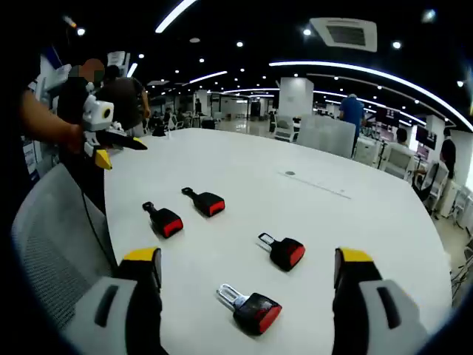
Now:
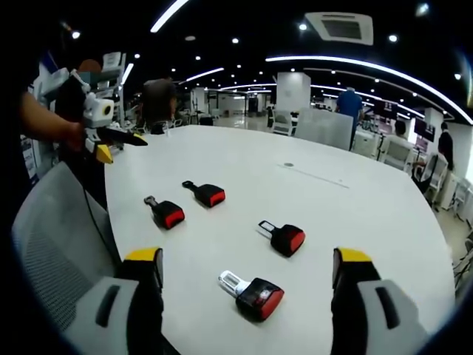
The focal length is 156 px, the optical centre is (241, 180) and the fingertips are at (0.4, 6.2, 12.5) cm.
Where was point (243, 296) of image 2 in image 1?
[241, 311]
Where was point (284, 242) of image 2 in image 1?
[283, 256]
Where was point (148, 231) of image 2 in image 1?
[146, 239]
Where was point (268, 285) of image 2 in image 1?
[266, 300]
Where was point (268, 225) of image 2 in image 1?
[268, 237]
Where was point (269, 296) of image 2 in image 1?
[267, 311]
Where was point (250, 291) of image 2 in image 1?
[248, 306]
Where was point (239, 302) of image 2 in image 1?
[237, 316]
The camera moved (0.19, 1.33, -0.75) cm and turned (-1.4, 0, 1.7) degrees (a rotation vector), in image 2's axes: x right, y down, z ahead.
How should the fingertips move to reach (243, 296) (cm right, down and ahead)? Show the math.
Match in image 1: (241, 311)
Lens distortion: too large to triangulate
Depth ~ 14.6 cm
Right of the camera ~ 0.2 cm
Down from the camera ~ 13.6 cm
Offset = (right, down, depth) - fingertips = (0.2, 13.6, 14.6) - (0.4, 6.2, 12.5) = (-0.2, 7.4, 2.1) cm
Is that point where the fingertips would close? no
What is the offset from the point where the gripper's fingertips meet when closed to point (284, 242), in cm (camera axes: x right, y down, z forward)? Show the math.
Match in image 1: (283, 256)
Lens distortion: too large to triangulate
Depth ~ 22.7 cm
Right of the camera ~ 6.7 cm
Down from the camera ~ 9.7 cm
Offset = (right, down, depth) - fingertips = (6.7, 9.7, 22.7) - (0.4, 6.2, 12.5) = (6.3, 3.5, 10.2) cm
Is that point where the fingertips would close? no
